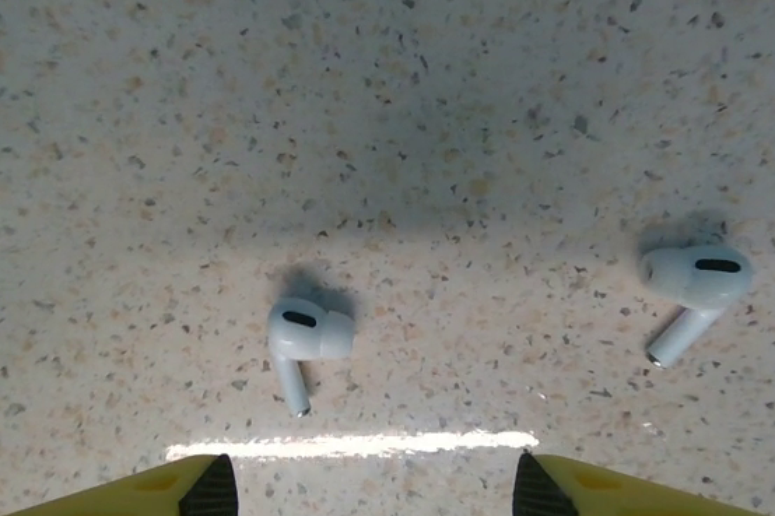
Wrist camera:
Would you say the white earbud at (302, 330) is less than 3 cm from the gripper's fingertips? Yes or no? no
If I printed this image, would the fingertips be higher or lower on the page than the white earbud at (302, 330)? lower
